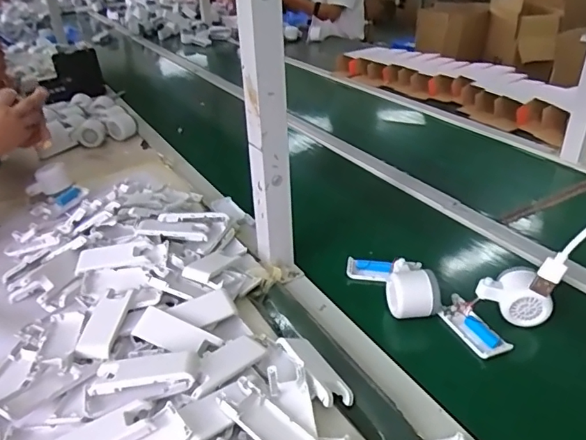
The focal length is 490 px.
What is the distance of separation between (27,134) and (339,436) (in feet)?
2.648

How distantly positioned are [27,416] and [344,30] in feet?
8.186

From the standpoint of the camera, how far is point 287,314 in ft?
2.017

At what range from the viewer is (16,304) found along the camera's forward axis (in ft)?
2.200

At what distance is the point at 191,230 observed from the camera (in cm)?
70.3

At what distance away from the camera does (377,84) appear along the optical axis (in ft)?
5.058

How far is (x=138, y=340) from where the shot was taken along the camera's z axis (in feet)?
1.841

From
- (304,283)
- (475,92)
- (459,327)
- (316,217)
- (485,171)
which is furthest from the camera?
(485,171)

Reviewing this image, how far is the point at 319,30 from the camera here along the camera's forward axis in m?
2.155

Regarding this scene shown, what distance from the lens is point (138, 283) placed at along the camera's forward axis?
62.2 cm

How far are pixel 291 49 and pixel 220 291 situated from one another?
179.5 centimetres

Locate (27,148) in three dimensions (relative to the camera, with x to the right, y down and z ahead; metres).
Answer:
(-0.517, -0.140, 0.946)

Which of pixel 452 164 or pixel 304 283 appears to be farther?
pixel 452 164

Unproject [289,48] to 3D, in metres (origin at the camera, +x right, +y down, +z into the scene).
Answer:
(-0.014, -0.761, 2.168)

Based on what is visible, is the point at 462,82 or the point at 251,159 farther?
the point at 462,82

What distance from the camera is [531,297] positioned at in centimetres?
58.6

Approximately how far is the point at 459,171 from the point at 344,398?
83.23 inches

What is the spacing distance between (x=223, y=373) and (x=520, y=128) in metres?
0.956

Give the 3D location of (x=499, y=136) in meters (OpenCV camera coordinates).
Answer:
(0.487, -0.197, 1.154)

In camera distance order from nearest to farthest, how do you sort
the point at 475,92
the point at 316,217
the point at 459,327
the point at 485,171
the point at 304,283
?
the point at 459,327, the point at 304,283, the point at 316,217, the point at 475,92, the point at 485,171

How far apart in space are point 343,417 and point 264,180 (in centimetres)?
31.2

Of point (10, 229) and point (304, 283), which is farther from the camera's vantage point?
point (10, 229)

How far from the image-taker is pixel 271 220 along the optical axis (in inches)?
26.41
